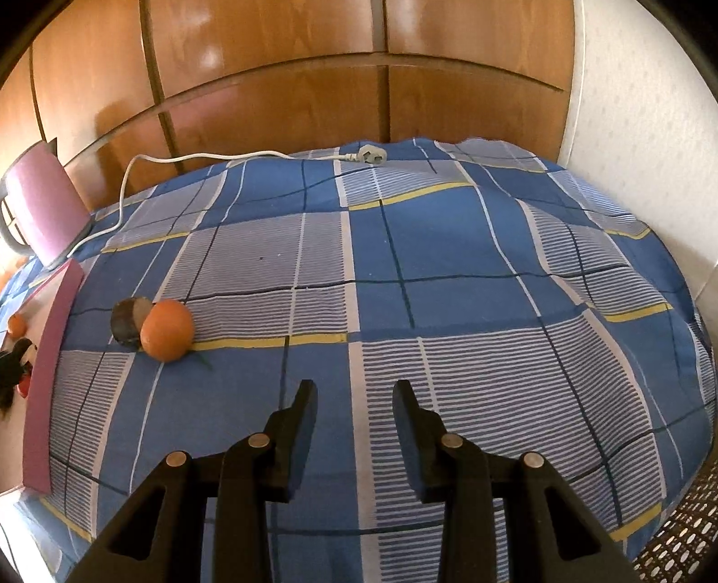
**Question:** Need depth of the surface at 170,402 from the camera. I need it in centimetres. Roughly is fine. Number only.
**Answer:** 13

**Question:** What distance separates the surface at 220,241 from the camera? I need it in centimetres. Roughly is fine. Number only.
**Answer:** 26

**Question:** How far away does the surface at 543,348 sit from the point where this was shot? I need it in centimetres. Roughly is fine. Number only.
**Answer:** 15

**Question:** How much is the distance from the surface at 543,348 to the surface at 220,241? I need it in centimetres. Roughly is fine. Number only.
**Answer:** 29

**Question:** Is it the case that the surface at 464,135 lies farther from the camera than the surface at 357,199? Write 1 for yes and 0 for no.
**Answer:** 1

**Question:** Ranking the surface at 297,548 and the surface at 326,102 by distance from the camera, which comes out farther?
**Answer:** surface at 326,102

